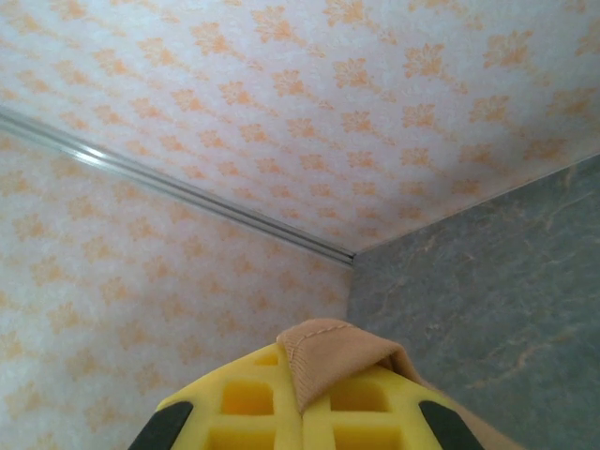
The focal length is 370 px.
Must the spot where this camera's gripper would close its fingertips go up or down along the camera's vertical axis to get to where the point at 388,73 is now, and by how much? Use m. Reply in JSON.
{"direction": "up", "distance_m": 0.231}

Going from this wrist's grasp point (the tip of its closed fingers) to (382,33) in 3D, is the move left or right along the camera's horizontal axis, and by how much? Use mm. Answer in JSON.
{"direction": "right", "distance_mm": 93}

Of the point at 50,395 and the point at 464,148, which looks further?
the point at 50,395

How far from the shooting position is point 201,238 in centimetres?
85.0

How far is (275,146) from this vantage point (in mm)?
667

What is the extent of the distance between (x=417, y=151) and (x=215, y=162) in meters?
0.395

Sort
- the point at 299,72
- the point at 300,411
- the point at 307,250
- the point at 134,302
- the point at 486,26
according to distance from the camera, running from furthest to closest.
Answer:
the point at 307,250
the point at 134,302
the point at 299,72
the point at 486,26
the point at 300,411

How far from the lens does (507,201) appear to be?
61.3cm

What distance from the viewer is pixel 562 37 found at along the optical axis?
0.398m

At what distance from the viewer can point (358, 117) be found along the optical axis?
563 millimetres

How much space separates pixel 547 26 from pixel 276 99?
35.1 cm

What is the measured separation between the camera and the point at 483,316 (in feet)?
1.880

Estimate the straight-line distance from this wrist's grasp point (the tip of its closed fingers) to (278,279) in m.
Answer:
0.833

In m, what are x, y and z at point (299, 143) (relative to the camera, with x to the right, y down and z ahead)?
(-0.008, -0.137, 0.646)

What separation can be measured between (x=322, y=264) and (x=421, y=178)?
41.4cm

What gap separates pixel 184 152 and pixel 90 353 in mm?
420

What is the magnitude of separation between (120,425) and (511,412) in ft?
2.129

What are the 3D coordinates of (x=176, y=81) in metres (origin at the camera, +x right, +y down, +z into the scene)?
(-0.196, -0.217, 0.562)

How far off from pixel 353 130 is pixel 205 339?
0.533m

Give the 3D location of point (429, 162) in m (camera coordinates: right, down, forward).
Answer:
(0.214, -0.101, 0.622)

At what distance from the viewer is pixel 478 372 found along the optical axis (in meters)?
0.545

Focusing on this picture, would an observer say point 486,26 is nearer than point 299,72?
Yes

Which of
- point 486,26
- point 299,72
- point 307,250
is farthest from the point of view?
point 307,250

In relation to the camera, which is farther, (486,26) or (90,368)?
(90,368)

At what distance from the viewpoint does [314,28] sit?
445 millimetres

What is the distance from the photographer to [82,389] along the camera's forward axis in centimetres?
65.3

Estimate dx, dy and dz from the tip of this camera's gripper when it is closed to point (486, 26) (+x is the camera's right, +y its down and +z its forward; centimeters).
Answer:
(20.2, -25.2, 30.9)
